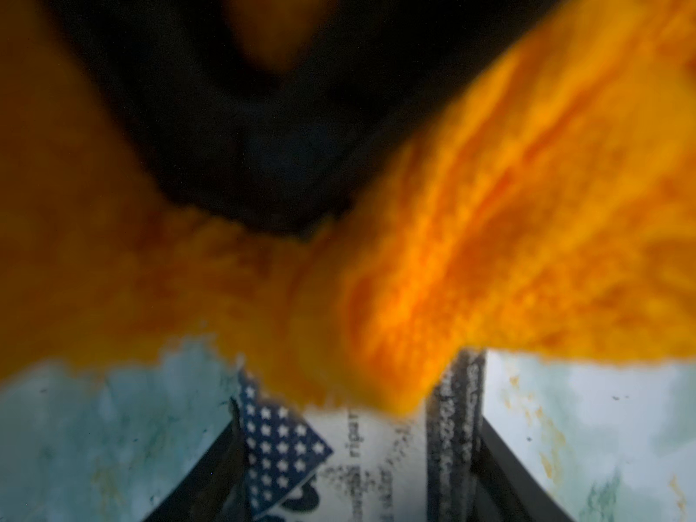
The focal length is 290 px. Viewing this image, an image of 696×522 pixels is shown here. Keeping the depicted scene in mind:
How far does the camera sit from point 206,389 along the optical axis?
10.3cm

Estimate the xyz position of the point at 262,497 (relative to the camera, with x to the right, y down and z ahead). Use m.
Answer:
(-0.020, 0.052, 0.073)

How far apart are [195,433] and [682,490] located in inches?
7.37

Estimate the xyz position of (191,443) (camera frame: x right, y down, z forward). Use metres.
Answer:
(-0.055, 0.059, 0.107)

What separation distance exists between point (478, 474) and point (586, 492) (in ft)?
0.286

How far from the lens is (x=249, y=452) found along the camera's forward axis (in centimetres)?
7.4

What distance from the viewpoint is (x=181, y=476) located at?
10.9 centimetres

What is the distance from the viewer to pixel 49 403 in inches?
4.06

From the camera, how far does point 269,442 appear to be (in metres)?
0.072

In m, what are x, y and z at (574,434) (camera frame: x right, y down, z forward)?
(0.085, 0.061, 0.110)

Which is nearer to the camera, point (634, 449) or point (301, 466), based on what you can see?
point (301, 466)

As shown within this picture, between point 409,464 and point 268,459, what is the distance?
33 mm

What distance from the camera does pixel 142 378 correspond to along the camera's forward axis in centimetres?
10.2

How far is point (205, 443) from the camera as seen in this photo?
10.7cm

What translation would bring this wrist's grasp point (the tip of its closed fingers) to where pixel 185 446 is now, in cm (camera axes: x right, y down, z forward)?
(-6.0, 1.5, 0.9)

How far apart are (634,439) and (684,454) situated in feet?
0.073

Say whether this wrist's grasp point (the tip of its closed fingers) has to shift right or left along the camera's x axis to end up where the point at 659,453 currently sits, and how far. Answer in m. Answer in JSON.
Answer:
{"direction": "right", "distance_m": 0.117}

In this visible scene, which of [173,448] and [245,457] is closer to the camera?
[245,457]

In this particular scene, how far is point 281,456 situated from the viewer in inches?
2.81

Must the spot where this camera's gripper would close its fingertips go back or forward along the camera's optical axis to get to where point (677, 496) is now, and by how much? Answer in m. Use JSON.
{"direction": "forward", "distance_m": 0.019}

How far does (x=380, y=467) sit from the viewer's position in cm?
6.9

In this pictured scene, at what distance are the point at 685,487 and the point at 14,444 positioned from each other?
247 millimetres

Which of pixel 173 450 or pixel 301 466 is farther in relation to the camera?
pixel 173 450

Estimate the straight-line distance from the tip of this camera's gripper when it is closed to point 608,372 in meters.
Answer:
0.093

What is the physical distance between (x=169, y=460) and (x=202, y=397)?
0.083ft
